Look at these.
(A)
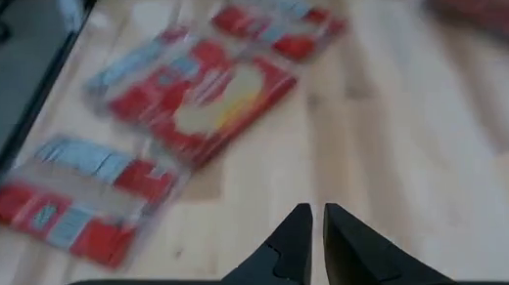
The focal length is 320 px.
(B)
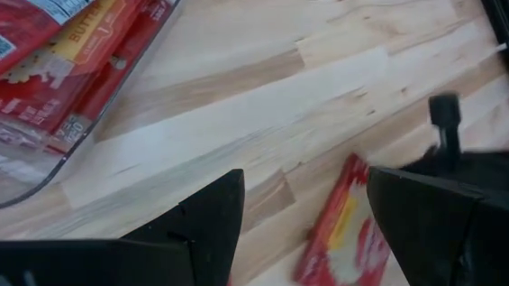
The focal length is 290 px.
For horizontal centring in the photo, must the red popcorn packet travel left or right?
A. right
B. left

A.

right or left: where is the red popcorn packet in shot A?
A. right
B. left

B.

